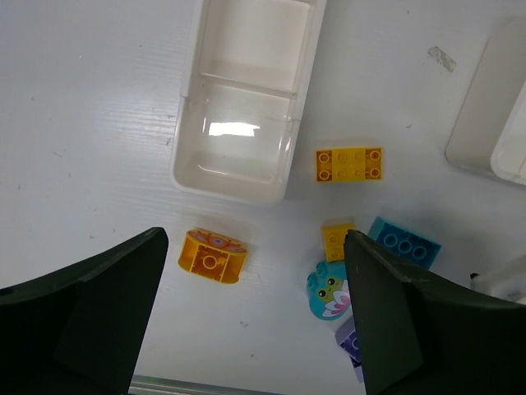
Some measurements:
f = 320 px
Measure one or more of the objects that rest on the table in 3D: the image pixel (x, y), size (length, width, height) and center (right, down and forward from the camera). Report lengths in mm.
yellow toy block: [362, 164]; [61, 31, 21]; [81, -31, 311] mm
yellow toy block: [206, 253]; [60, 36, 41]; [-48, 55, 319] mm

